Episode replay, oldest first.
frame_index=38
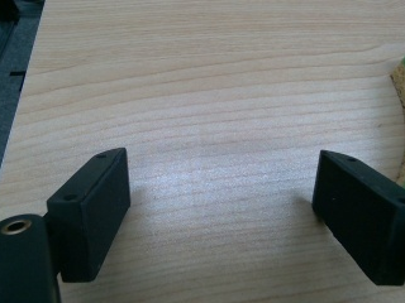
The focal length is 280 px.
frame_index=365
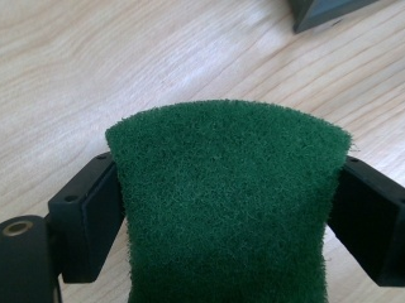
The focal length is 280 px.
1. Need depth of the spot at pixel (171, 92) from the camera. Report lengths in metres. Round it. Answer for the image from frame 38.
Approx. 0.13m.
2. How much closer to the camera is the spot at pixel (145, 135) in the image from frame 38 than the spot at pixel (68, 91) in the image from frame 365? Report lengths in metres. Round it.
0.03m.
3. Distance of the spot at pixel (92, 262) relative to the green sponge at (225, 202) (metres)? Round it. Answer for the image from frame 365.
Approx. 0.04m.
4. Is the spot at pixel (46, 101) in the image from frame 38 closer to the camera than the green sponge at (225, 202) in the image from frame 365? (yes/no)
No.
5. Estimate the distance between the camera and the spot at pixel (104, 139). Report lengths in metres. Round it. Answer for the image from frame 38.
Approx. 0.12m.
